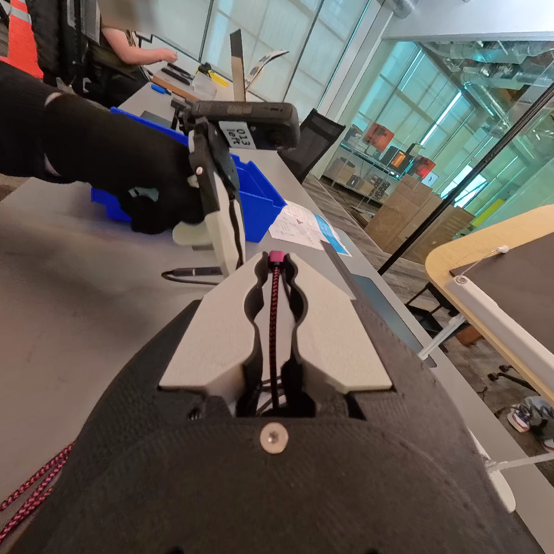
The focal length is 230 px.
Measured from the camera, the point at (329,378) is 2.6in away.
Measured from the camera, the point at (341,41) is 161.9in away.
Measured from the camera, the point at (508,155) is 159.5in away.
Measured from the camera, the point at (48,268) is 9.8in away.
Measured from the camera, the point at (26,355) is 7.4in away.
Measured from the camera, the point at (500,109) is 160.8in away.
